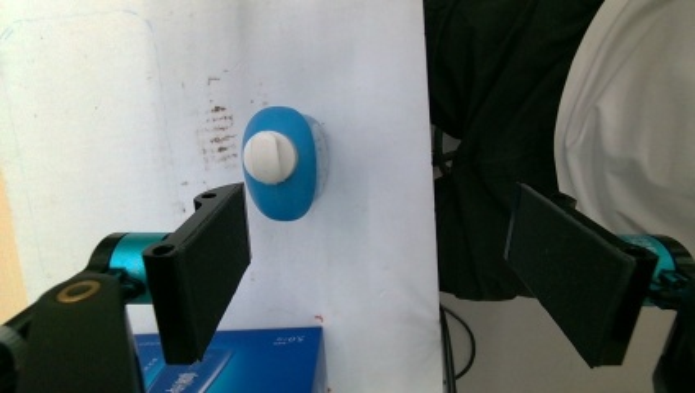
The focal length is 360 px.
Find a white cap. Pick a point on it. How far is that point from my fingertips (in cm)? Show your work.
Where the fingertips would meet: at (378, 220), depth: about 11.4 cm
White cap: at (269, 149), depth: about 21.3 cm
Ahead = object depth - fingertip depth = 21.3 - 11.4 = 9.9 cm
Right of the fingertips: about -5.6 cm
Down from the fingertips: about -3.5 cm
Total distance = sqrt(ahead^2 + right^2 + down^2) = sqrt(9.9^2 + (-5.6)^2 + (-3.5)^2) = 11.9 cm
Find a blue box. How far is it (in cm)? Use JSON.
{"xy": [269, 361], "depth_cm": 36.7}
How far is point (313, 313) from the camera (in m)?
0.434
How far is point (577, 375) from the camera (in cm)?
113.3
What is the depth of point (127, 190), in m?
0.419
